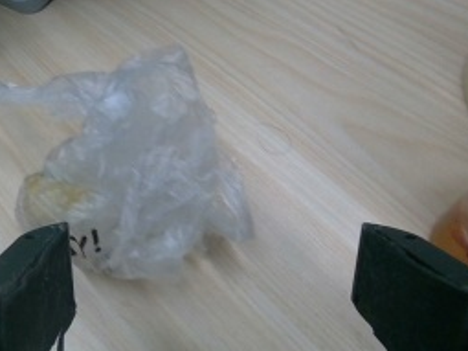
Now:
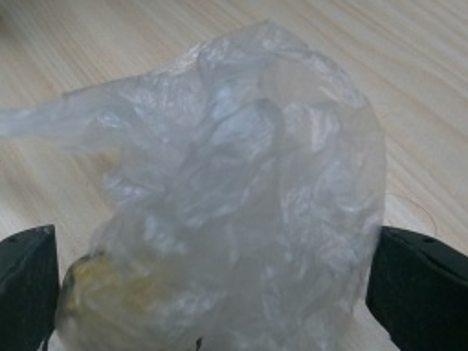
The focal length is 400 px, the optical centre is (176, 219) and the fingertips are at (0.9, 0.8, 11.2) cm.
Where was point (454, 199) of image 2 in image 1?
[304, 123]
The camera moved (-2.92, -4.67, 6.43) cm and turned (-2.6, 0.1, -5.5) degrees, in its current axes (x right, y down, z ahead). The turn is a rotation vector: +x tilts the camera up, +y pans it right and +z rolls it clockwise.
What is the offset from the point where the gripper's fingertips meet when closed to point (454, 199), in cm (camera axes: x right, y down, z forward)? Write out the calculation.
In image 1: (304, 123)
Lens distortion: small
Corrected for the turn = (304, 123) rotated by (2.6, -0.1, 5.5) degrees = (314, 117)
Shift in x = 314 − 454 = -140 px
Pixels from centre = 314 − 176 = 138 px
Depth = (focal length × move right − pixels from centre × move ahead) ÷ shift = (400 × (-2.92) − 138 × 6.43) ÷ (-140) = (-1168 − 887.34) ÷ (-140) = -2055.34 ÷ (-140) = 14.7 cm
Right of the camera = (x − centre x) × depth ÷ focal length = (454 − 176) × 14.7 ÷ 400 = 10.2 cm
Down from the camera = (y − centre y) × depth ÷ focal length = (199 − 219) × 14.7 ÷ 400 = -0.7 cm
From the fingertips = (right, down, depth) − fingertips = (10.2, -0.7, 14.7) − (0.9, 0.8, 11.2) = (9.3, -1.5, 3.5) cm
Would the fingertips close on that exact spot? no
